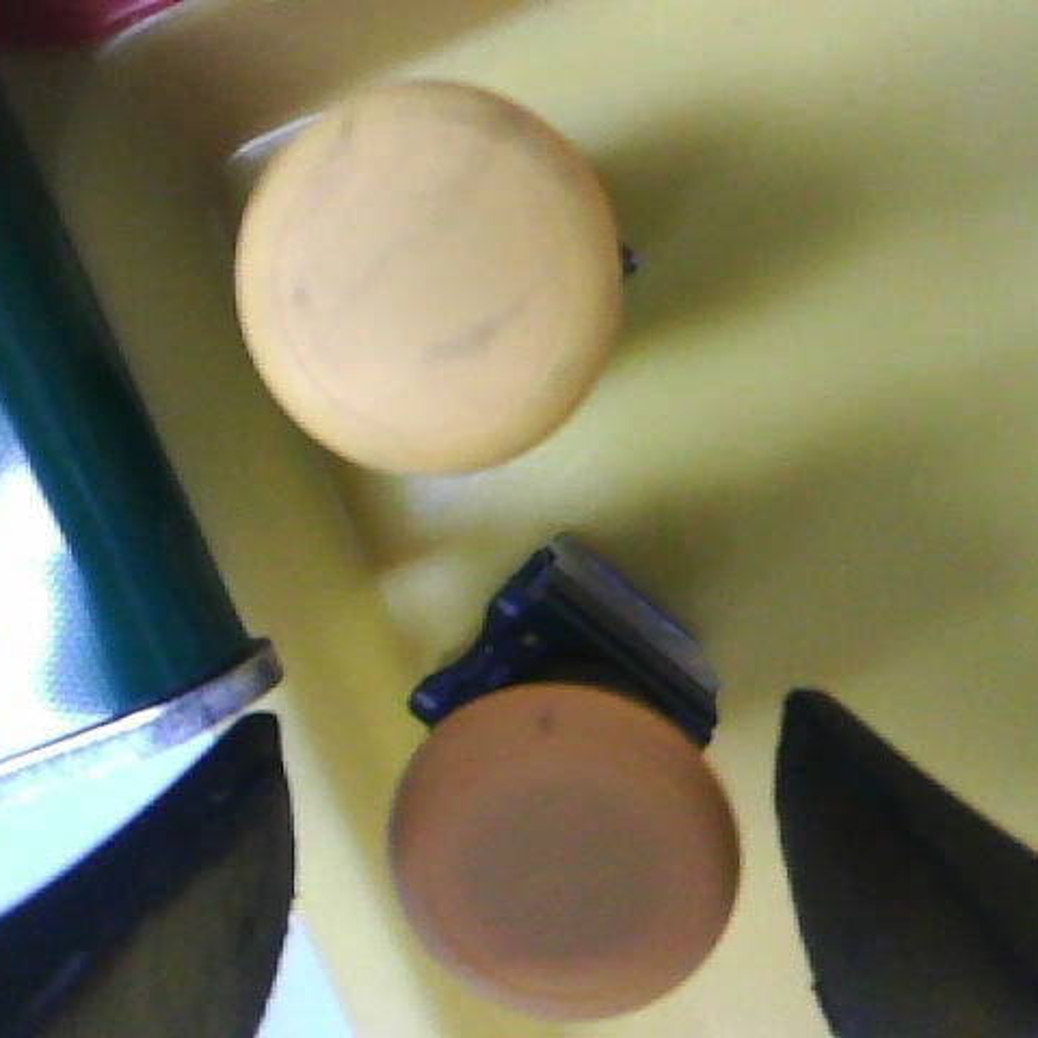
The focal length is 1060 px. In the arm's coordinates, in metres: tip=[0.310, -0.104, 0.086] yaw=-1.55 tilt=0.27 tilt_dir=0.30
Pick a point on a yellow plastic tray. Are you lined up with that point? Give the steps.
Yellow plastic tray: at (898, 437)
Where the gripper would land: (550, 786)
Error right in the picture ≈ 0.055 m
Error up in the picture ≈ 0.034 m
Picture right, in the arm's axes = (cos(yaw), sin(yaw)) = (cos(-1.55), sin(-1.55)) = (0.021, -1.000)
Picture up, in the arm's axes = (-sin(yaw), cos(yaw)) = (1.000, 0.021)
Move = error right × picture right + error up × picture up = 0.055 × (0.021, -1.000) + 0.034 × (1.000, 0.021) = (0.035, -0.054) m
New position = tip + move = (0.310, -0.104) + (0.035, -0.054) = (0.345, -0.158) m
Distance to move = √(0.035² + (-0.054)²) = 0.064 m
Lined up (within 0.02 m)? 0.064 ≥ 0.02, so no
